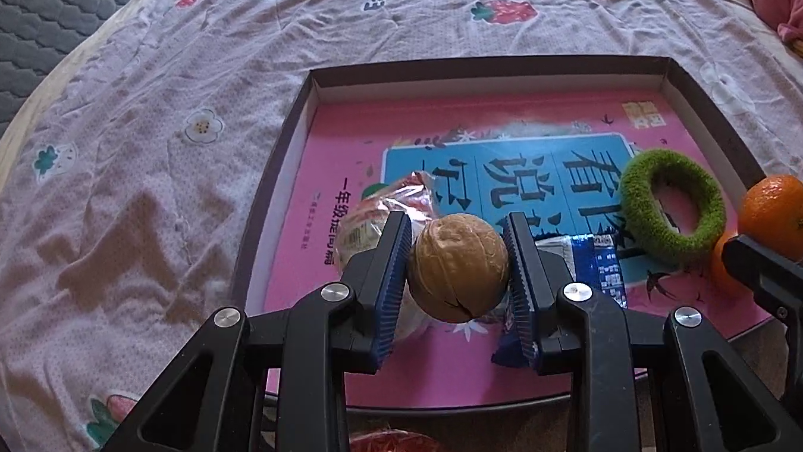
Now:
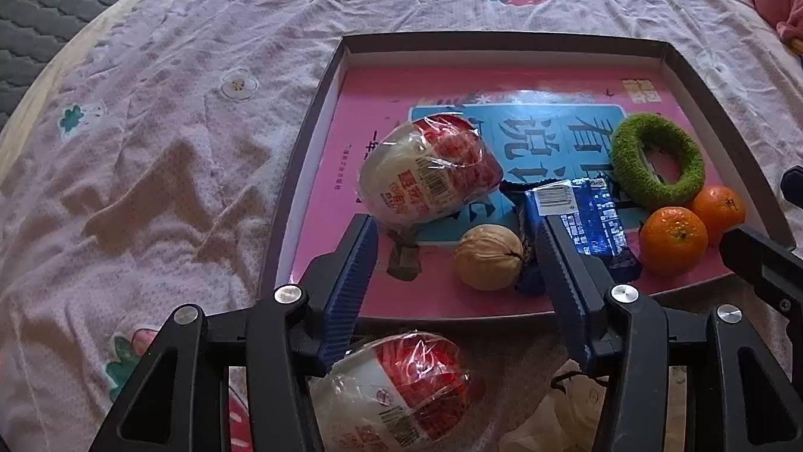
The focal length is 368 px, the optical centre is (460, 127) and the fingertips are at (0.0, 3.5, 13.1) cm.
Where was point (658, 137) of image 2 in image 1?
[671, 176]
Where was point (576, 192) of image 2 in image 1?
[576, 251]
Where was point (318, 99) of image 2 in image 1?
[281, 143]
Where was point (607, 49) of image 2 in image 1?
[603, 68]
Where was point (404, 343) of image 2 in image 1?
[372, 445]
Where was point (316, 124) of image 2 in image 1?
[280, 172]
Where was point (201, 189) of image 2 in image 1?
[165, 244]
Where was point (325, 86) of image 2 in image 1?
[290, 127]
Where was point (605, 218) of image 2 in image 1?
[606, 284]
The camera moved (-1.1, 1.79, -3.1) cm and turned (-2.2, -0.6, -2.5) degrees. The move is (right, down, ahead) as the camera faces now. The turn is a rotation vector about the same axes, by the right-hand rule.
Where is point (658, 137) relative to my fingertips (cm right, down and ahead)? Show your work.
Match in image 1: (671, 176)
Lens distortion: too large to triangulate
Estimated depth ≈ 23.9 cm
Right of the camera ≈ 14.3 cm
Down from the camera ≈ 0.8 cm
Offset = (right, down, depth) - fingertips = (14.3, 0.8, 23.9) - (0.0, 3.5, 13.1) = (14.3, -2.7, 10.8) cm
Between the fingers? no
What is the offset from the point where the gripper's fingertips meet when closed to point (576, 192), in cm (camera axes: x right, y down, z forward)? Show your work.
Match in image 1: (576, 251)
Lens distortion: too large to triangulate
Estimated depth ≈ 18.8 cm
Right of the camera ≈ 6.2 cm
Down from the camera ≈ 3.5 cm
Offset = (right, down, depth) - fingertips = (6.2, 3.5, 18.8) - (0.0, 3.5, 13.1) = (6.2, 0.0, 5.7) cm
Between the fingers? no
